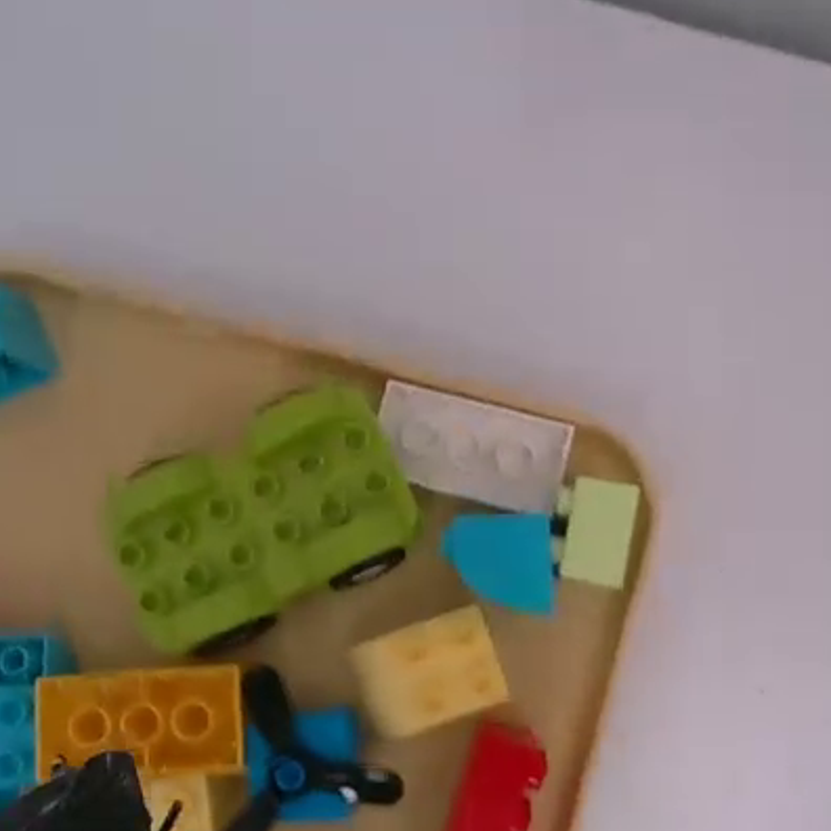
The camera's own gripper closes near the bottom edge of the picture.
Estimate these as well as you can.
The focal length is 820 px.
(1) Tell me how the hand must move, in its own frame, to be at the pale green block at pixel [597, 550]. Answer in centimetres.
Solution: 1.7 cm to the right, 5.1 cm down and 15.1 cm forward.
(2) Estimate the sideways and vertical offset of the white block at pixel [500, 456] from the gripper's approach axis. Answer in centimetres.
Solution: 1.3 cm to the left and 3.3 cm down.
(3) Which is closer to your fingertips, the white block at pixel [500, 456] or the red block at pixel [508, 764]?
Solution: The red block.
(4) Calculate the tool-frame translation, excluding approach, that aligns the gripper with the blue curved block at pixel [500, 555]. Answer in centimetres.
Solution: 1.2 cm to the left and 5.2 cm down.
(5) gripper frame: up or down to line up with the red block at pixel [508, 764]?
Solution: Down.
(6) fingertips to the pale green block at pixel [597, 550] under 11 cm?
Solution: No.
